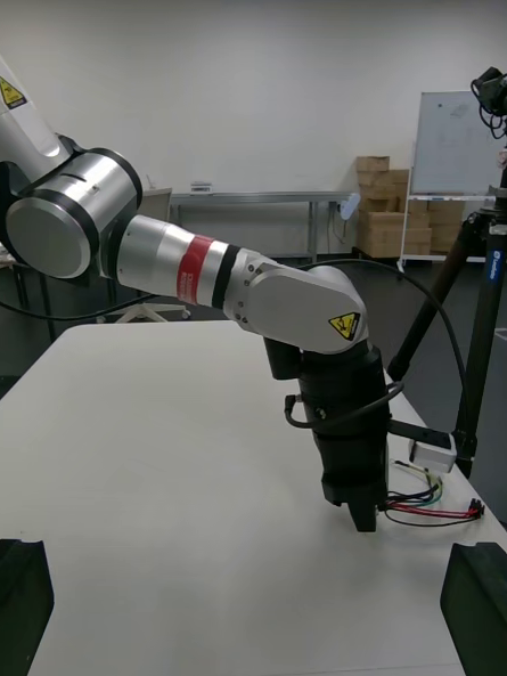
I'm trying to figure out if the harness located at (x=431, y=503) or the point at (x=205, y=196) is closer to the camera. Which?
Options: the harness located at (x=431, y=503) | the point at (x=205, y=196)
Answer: the harness located at (x=431, y=503)
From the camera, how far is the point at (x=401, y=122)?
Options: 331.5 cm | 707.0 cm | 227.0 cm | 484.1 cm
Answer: 484.1 cm
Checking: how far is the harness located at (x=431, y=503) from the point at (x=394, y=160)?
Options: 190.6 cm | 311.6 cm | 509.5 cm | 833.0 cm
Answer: 509.5 cm
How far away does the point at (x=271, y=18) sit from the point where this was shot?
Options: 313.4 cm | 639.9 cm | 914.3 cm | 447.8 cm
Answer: 447.8 cm
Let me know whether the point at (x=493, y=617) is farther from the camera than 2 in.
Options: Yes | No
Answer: Yes
